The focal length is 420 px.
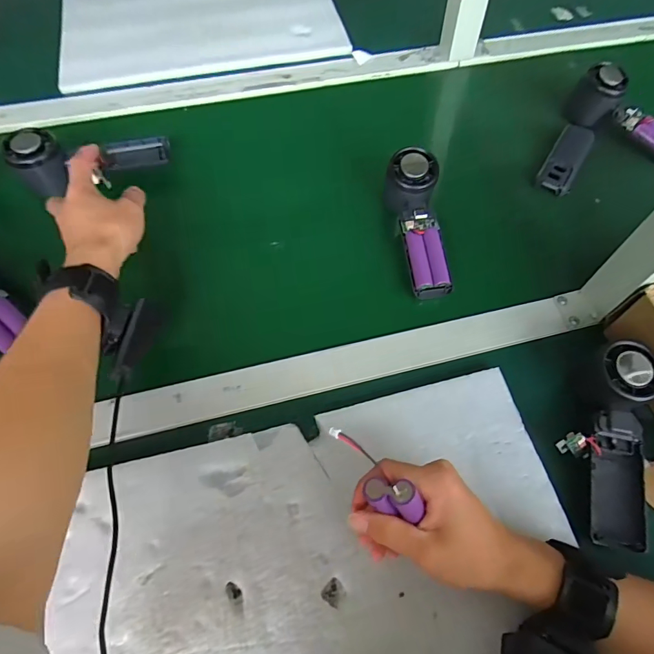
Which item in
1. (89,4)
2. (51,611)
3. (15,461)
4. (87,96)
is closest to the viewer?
(15,461)

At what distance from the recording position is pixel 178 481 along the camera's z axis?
350 mm

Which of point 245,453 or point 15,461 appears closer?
point 15,461

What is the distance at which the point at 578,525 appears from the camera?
0.317m

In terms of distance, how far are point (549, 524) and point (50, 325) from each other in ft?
1.310

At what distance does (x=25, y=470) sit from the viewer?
25.1 cm

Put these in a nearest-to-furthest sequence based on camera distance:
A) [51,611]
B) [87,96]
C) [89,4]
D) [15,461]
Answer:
[15,461]
[51,611]
[87,96]
[89,4]

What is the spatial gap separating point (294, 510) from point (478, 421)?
0.176 metres

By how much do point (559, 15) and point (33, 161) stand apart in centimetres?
78.9

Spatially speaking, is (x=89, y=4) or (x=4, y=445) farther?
(x=89, y=4)

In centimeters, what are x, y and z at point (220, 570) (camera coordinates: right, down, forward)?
(-8.1, 18.7, 32.0)

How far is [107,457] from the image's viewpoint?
324mm

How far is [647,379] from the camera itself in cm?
32.4

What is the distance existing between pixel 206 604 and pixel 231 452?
111 millimetres

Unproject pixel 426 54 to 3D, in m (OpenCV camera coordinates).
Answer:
(0.149, -0.401, 0.628)

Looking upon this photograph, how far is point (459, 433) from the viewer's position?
362 mm

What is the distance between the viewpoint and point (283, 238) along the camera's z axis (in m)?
0.684

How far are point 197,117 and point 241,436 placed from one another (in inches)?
18.29

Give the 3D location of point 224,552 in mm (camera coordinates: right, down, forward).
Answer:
(-78, 175, 324)

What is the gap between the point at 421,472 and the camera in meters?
0.282

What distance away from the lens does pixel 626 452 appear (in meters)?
0.333

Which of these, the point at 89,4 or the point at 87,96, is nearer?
the point at 87,96

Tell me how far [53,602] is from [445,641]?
28.8 cm
